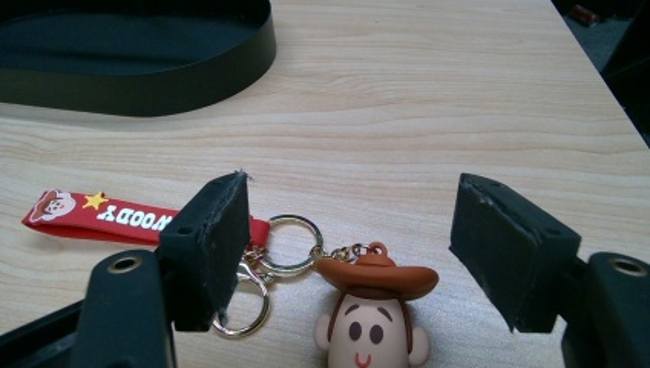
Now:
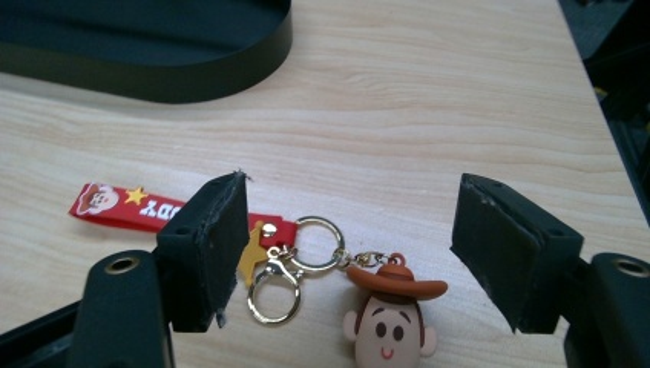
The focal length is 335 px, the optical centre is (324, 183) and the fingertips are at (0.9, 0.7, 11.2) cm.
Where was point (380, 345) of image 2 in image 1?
[354, 351]
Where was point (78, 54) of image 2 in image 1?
[55, 71]
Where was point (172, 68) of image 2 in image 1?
[145, 76]
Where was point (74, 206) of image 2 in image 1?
[28, 214]
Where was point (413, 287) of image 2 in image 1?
[392, 274]
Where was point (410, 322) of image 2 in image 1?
[391, 321]
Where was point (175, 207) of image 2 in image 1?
[136, 212]
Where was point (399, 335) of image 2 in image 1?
[377, 336]
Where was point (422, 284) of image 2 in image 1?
[404, 270]
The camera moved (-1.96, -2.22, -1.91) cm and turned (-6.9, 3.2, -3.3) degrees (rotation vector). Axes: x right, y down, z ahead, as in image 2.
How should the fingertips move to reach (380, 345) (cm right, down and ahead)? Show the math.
Match in image 1: (354, 351)
Lens distortion: small
With the camera's turn undone = (354, 351) rotated by (6.9, -3.2, 3.3) degrees = (326, 304)
Parallax in x = 326 - 380 = -54 px
Pixels from centre = 326 - 324 = 2 px
Depth = (focal length · move right - pixels from centre · move ahead) / parallax = (335 · (-1.96) - 2 · (-1.91)) / (-54) = (-656.6 - (-3.82)) / (-54) = -652.78 / (-54) = 12.1 cm
Right of the camera = (x - centre x) · depth / focal length = (380 - 324) · 12.1 / 335 = 2.0 cm
Down from the camera = (y - centre y) · depth / focal length = (345 - 183) · 12.1 / 335 = 5.9 cm
From the fingertips = (right, down, depth) - fingertips = (2.0, 5.9, 12.1) - (0.9, 0.7, 11.2) = (1.1, 5.2, 0.9) cm
Would the fingertips close on that exact spot? no
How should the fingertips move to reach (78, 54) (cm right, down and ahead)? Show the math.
Match in image 1: (55, 71)
Lens distortion: small
With the camera's turn undone = (55, 71) rotated by (6.9, -3.2, 3.3) degrees = (16, -1)
Parallax in x = 16 - 78 = -62 px
Pixels from centre = 16 - 324 = -308 px
Depth = (focal length · move right - pixels from centre · move ahead) / parallax = (335 · (-1.96) - (-308) · (-1.91)) / (-62) = (-656.6 - 588.28) / (-62) = -1244.88 / (-62) = 20.1 cm
Right of the camera ≈ -14.9 cm
Down from the camera ≈ -7.8 cm
From the fingertips = (right, down, depth) - fingertips = (-14.9, -7.8, 20.1) - (0.9, 0.7, 11.2) = (-15.8, -8.5, 8.9) cm
Would the fingertips close on that exact spot? no
